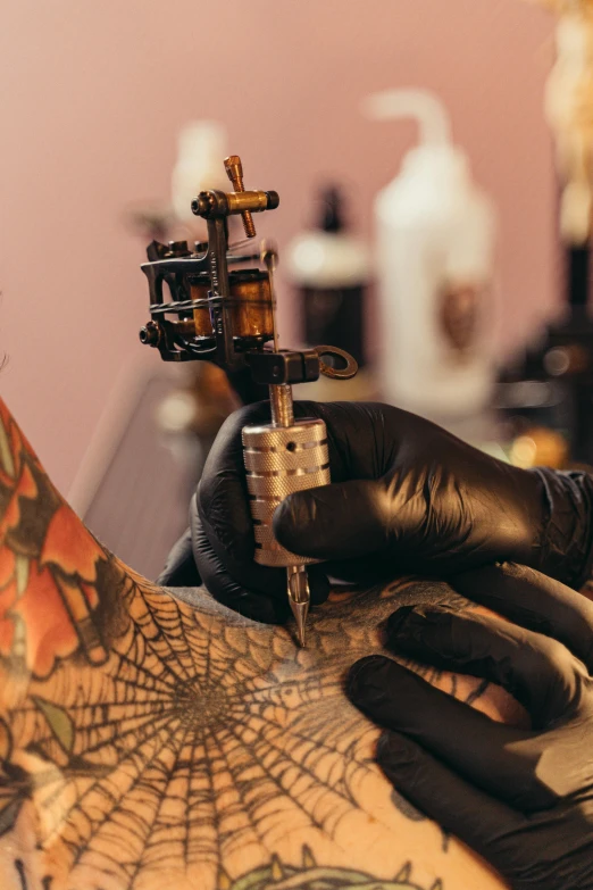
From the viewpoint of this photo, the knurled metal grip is 51.4 cm away.
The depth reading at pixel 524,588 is 55.5 cm.
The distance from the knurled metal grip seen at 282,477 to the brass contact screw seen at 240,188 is 10.4 cm.
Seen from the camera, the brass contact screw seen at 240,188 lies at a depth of 51.6 cm.
